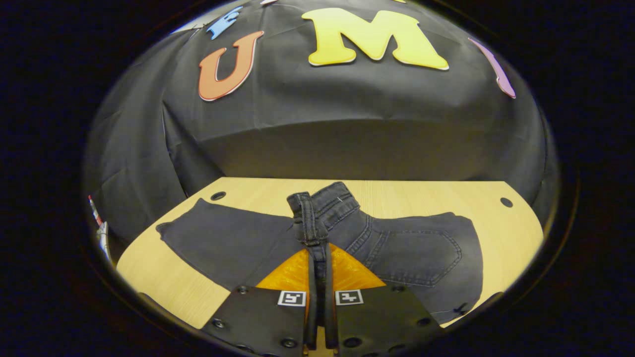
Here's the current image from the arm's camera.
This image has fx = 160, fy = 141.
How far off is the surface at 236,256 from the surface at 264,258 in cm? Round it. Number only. 5
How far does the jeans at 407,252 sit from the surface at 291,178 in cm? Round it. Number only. 42
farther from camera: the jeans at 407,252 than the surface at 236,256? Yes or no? No.
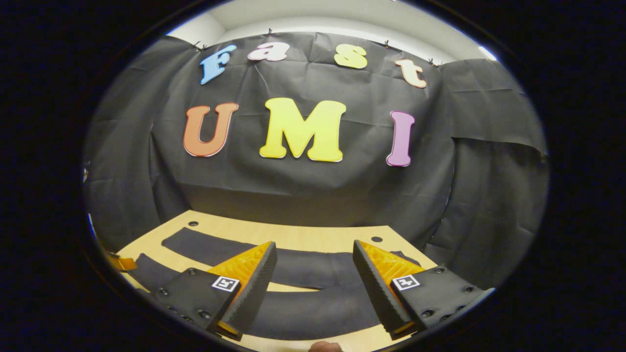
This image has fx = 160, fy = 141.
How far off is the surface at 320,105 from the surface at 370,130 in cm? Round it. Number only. 26
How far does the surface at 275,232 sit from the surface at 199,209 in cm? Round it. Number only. 45
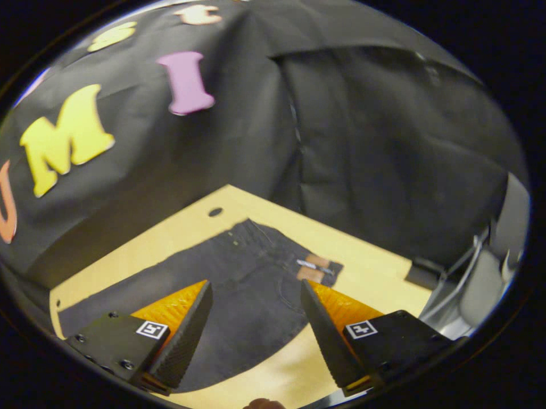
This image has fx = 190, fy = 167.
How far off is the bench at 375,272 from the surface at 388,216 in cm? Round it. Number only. 62
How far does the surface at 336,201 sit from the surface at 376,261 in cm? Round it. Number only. 64
